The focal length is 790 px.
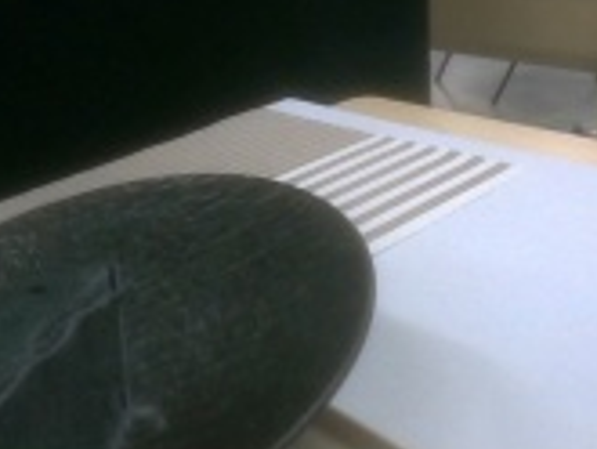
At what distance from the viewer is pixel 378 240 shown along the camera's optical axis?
0.475m

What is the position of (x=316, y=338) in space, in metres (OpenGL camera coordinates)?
(0.006, -0.035, -0.243)

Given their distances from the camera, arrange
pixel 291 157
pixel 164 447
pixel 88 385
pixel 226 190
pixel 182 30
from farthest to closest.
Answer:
1. pixel 182 30
2. pixel 291 157
3. pixel 226 190
4. pixel 164 447
5. pixel 88 385

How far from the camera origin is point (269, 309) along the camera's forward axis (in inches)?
10.69

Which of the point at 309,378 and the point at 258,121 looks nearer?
the point at 309,378

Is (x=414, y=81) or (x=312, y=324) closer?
(x=312, y=324)

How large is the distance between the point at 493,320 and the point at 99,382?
1.079ft

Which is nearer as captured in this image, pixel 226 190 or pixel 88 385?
pixel 88 385

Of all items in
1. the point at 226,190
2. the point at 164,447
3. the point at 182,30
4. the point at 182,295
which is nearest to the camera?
the point at 164,447

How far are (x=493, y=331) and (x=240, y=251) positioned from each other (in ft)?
0.463

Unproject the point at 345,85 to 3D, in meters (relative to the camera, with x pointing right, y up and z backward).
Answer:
(0.058, 0.167, -0.950)

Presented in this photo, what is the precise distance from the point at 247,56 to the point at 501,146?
1.150ft

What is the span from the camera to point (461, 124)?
0.688 m

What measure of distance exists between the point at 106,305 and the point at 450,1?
4.300ft

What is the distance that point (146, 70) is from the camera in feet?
2.549

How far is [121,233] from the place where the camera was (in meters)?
0.355

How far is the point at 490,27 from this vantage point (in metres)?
1.262

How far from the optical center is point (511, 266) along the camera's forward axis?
1.406 ft

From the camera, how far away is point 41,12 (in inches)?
27.55

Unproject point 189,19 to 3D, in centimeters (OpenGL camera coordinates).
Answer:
(-10.6, 20.2, -79.4)

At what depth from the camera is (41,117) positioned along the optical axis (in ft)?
2.358

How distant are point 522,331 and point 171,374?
0.189 metres

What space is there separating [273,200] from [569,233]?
215 mm
